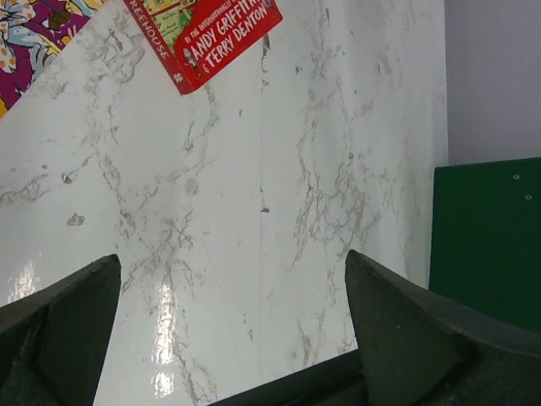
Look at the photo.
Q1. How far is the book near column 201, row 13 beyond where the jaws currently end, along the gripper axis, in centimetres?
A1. 22.1 centimetres

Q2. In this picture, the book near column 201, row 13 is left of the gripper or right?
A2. left

